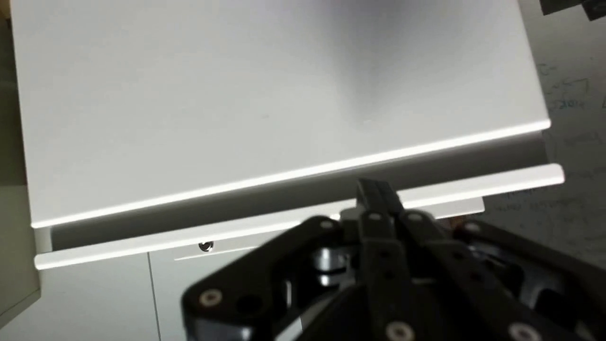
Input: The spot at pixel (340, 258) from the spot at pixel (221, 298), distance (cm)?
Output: Around 5.0 cm, point to point.
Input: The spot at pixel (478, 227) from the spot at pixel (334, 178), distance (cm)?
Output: Around 17.8 cm, point to point.
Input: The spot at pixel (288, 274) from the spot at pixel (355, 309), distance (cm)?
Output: Around 2.5 cm, point to point.
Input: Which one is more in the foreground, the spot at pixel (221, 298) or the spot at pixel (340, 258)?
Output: Closer: the spot at pixel (221, 298)
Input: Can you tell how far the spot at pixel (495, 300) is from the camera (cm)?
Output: 7.8 cm, roughly.
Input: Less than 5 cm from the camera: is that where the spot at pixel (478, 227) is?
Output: no
